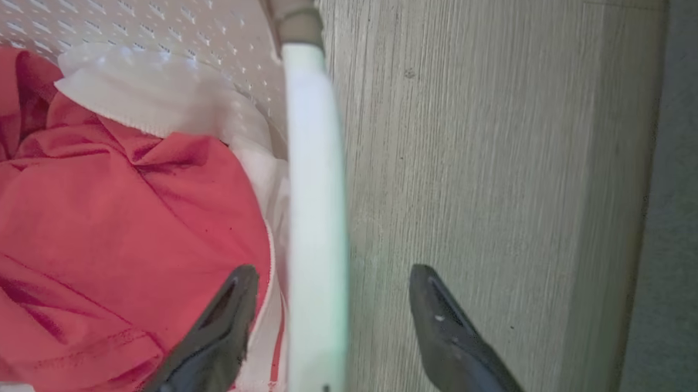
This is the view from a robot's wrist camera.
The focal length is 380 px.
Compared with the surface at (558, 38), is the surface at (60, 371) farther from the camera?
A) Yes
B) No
B
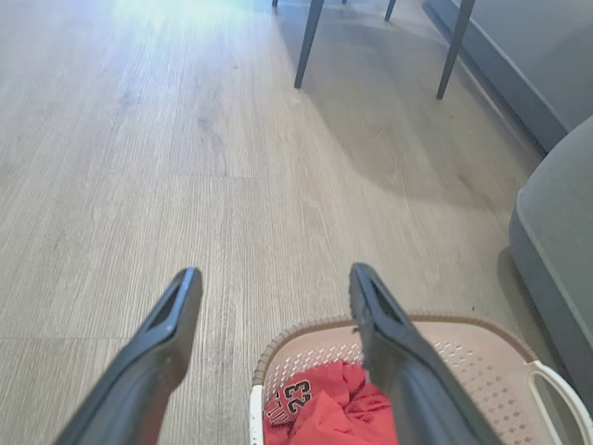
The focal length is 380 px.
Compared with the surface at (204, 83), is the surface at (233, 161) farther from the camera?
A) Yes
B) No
B
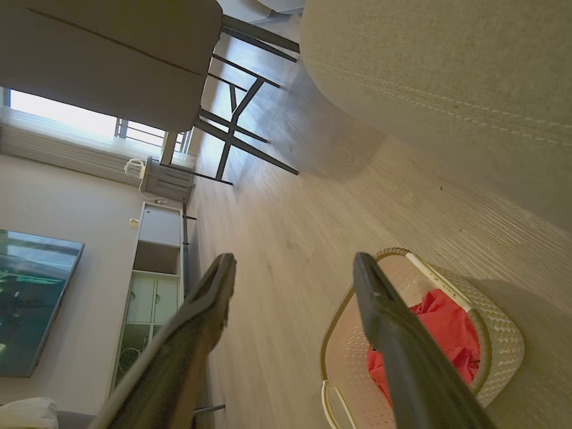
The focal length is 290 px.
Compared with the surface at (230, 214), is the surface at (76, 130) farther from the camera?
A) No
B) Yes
B
